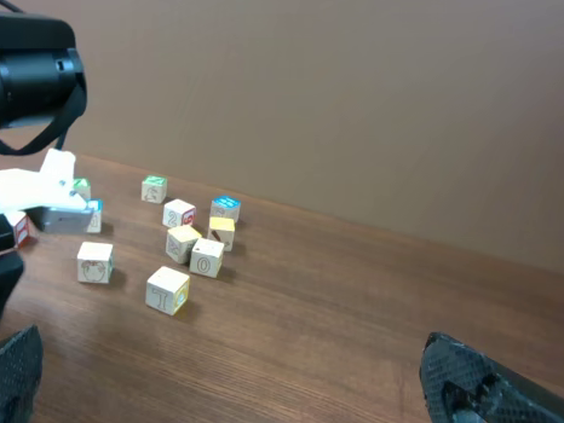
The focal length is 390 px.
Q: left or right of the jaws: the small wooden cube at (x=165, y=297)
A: Left.
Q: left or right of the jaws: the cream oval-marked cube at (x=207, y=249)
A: Left.
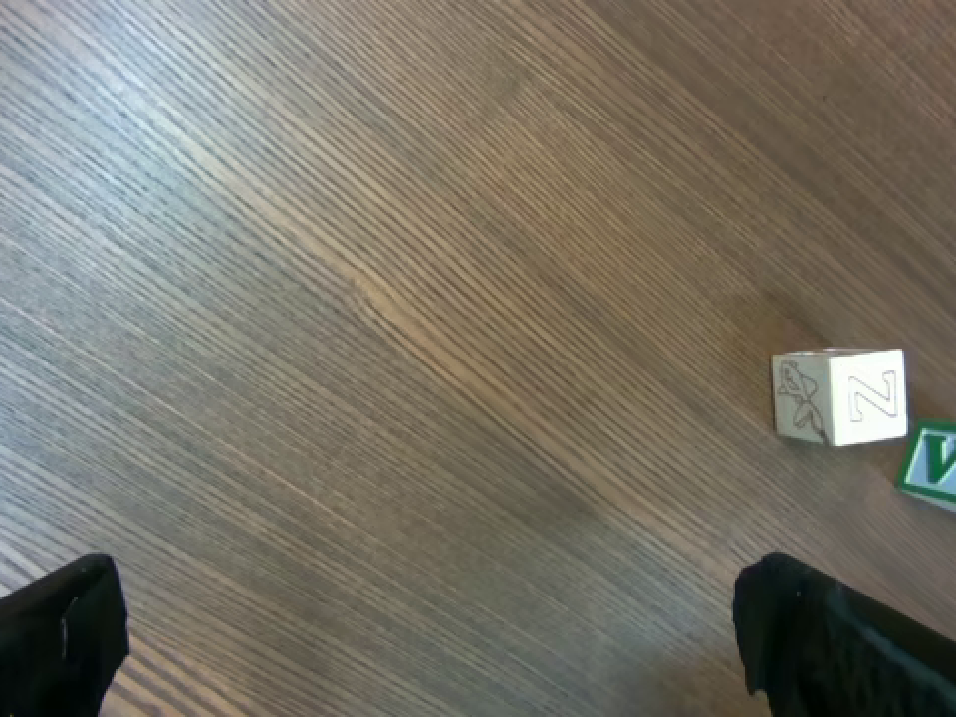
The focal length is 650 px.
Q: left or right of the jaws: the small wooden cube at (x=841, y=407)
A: Right.
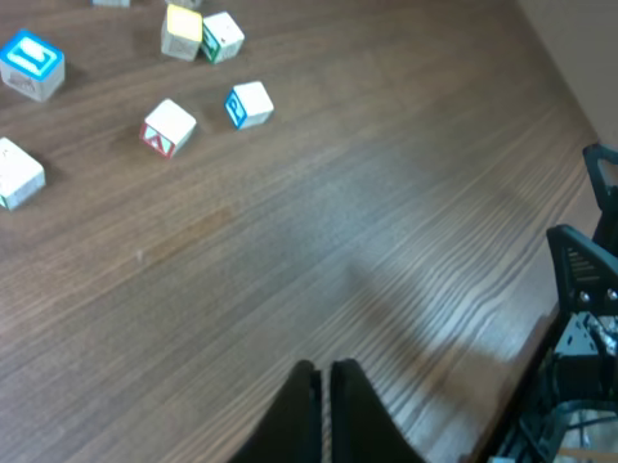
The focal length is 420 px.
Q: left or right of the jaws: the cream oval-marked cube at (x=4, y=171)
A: Left.
